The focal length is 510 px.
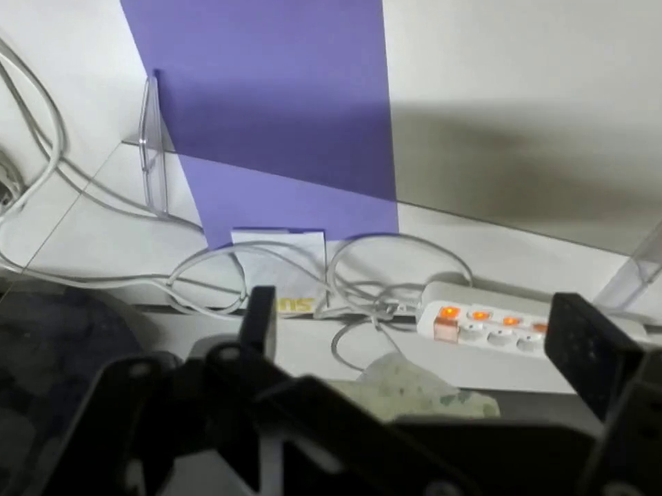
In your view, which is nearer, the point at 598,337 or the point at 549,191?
the point at 598,337

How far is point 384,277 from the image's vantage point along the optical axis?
70.8cm

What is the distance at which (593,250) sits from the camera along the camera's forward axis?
0.65 m

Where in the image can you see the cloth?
(414,389)

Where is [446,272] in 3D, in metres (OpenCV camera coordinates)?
(0.156, 0.033, 0.690)

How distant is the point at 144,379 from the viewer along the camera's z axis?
10.3 centimetres

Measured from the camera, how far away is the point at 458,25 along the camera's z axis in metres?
0.49

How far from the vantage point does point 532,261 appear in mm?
667

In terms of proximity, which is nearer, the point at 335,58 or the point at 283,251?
the point at 335,58

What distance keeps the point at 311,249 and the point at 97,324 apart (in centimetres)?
36.9

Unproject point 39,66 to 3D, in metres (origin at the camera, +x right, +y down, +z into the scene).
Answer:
(-0.323, -0.202, 0.556)

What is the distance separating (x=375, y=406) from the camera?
0.37m

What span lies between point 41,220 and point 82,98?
0.722 ft

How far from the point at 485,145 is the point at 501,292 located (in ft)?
0.77

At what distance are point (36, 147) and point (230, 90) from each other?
0.893ft

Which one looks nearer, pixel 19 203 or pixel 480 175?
pixel 480 175

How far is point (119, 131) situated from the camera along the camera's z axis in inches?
23.60

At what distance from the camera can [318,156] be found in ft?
1.95
